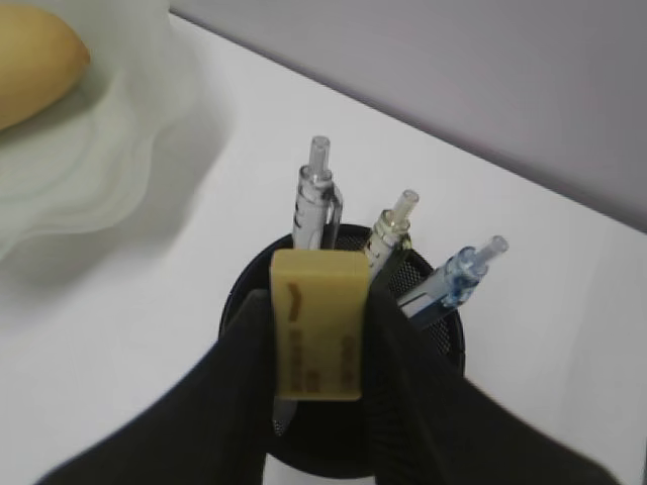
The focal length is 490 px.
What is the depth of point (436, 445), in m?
0.062
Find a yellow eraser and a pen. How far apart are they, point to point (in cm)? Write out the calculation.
Yellow eraser: at (319, 287), depth ≈ 10.4 cm
Pen: at (452, 283), depth ≈ 15.7 cm
Difference in the image plane ≈ 4.2 cm
Depth difference = 15.7 - 10.4 = 5.3 cm
Total distance = √(difference in the image plane² + depth difference²) = √(4.2² + 5.3²) = 6.8 cm
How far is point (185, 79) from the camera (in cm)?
26.0
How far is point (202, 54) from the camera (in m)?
0.307
